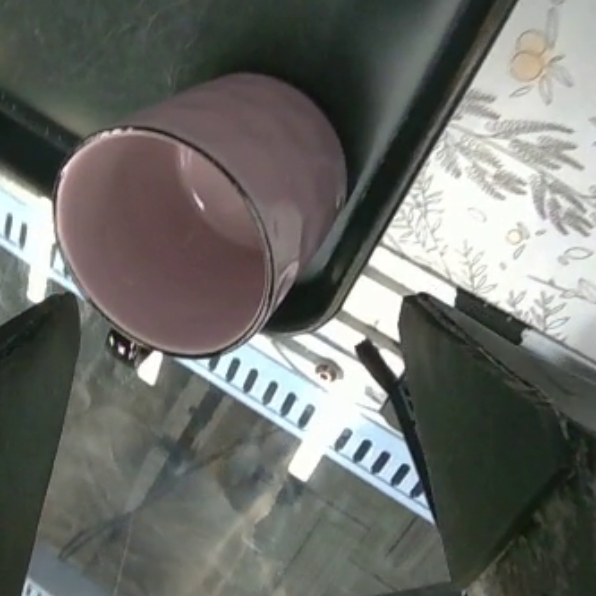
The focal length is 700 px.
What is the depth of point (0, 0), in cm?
33.9
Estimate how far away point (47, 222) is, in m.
0.39
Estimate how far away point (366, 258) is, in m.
0.28
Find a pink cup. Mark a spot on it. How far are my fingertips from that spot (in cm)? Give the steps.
Where the fingertips would meet: at (239, 298), depth ≈ 14.9 cm
Pink cup: at (194, 206), depth ≈ 31.8 cm
Ahead = object depth − fingertip depth = 31.8 − 14.9 = 16.9 cm
Right of the fingertips ≈ -2.1 cm
Down from the fingertips ≈ -2.0 cm
Straight-line distance = √(ahead² + right² + down²) = √(16.9² + (-2.1)² + (-2.0)²) = 17.1 cm
